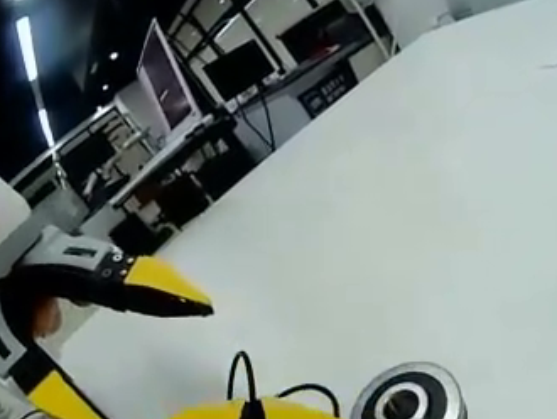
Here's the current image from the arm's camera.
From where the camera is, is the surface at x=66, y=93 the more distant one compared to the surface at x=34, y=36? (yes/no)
Yes

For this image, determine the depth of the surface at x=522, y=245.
150 millimetres

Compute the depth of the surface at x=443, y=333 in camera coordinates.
141 millimetres

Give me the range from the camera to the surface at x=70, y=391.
160 millimetres

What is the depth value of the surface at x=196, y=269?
377 millimetres

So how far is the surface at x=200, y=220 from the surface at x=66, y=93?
4535 millimetres

